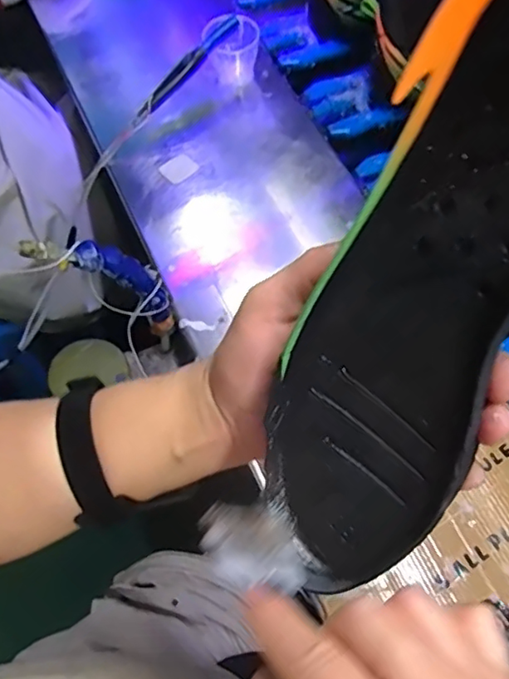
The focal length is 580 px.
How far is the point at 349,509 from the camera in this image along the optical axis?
263mm

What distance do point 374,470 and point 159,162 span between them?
0.541 m

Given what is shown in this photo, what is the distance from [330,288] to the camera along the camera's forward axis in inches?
9.94

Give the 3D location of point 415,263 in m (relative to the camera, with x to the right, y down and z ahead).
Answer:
(0.064, -0.028, 0.231)

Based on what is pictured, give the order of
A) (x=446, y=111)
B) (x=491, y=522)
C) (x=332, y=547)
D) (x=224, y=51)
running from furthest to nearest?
1. (x=224, y=51)
2. (x=491, y=522)
3. (x=332, y=547)
4. (x=446, y=111)

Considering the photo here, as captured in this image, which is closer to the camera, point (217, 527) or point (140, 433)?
point (217, 527)

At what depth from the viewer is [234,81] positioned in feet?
2.522

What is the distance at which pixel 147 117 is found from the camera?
0.705 m

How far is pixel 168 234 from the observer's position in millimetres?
650

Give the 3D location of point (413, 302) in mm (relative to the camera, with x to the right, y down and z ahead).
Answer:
(65, -13, 235)

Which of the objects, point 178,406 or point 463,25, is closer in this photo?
point 463,25

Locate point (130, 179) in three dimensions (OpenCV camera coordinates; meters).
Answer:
(-0.136, -0.172, 0.696)

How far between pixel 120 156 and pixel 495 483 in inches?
21.14

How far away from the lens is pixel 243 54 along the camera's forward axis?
2.445 ft

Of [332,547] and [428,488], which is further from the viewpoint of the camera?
[332,547]

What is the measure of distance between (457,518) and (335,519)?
23.6 centimetres

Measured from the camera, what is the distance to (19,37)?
1019mm

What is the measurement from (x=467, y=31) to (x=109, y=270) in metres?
0.359

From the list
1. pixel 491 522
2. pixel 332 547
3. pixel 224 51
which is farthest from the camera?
pixel 224 51

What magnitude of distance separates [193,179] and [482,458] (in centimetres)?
43.7

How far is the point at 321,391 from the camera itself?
27.0cm

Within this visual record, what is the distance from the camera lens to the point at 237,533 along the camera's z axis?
0.874ft

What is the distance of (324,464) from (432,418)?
6.4cm
